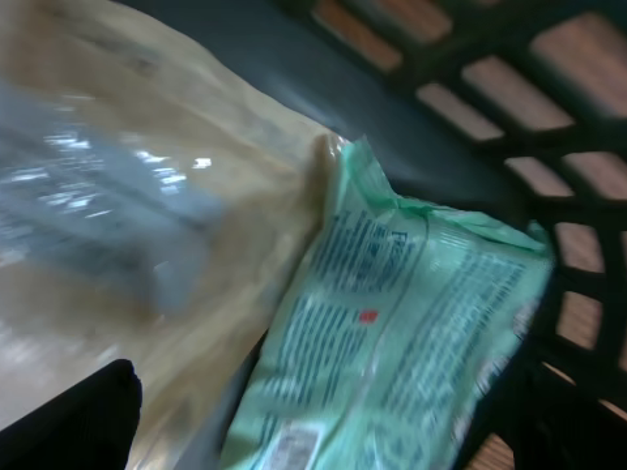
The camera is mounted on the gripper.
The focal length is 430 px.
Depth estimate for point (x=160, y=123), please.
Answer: 123mm.
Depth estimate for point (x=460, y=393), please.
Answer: 150mm.
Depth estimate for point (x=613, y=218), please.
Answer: 122mm.
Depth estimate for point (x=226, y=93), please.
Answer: 126mm.
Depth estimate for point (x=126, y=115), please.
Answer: 121mm.
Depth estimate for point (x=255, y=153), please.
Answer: 128mm.
